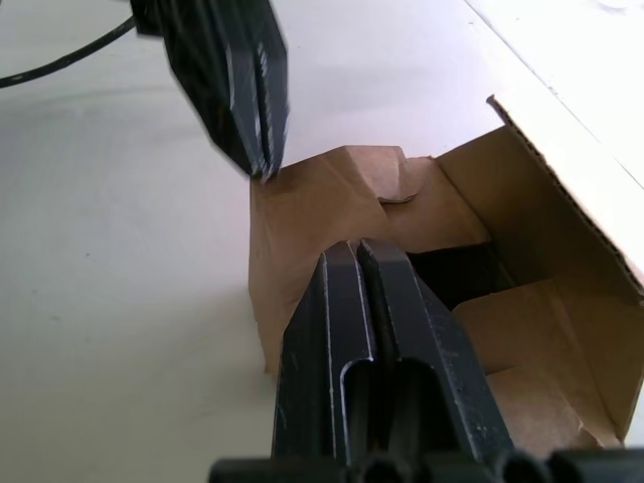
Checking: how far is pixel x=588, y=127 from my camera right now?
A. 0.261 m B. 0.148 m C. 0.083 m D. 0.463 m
A
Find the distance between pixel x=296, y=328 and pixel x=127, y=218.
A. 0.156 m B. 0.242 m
A
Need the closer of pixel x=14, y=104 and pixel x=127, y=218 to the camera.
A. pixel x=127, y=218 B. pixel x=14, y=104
A
